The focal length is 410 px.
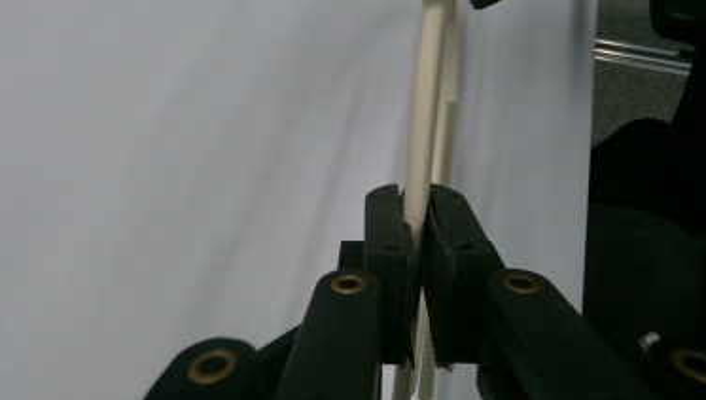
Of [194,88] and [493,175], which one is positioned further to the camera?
[194,88]

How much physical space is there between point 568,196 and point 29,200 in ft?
1.081

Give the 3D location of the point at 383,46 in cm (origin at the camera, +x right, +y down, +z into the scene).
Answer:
(2.3, -11.4, 30.4)

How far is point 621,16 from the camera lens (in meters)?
1.090

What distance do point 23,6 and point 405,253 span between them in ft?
1.421

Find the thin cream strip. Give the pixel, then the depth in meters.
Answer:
[424,109], 0.086 meters

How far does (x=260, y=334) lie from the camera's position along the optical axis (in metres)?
0.213

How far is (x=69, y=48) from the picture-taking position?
0.327m

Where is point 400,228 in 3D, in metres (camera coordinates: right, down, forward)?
(0.010, 0.006, 0.086)

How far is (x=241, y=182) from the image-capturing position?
0.257 meters

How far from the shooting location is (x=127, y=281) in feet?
0.762

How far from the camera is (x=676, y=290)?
27.1cm

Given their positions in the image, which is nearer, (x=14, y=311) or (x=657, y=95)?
(x=14, y=311)

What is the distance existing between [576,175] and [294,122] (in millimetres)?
181

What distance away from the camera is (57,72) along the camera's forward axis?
314mm

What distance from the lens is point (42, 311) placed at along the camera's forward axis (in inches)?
8.98

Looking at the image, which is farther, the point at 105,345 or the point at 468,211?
the point at 105,345

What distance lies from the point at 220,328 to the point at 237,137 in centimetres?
12.3
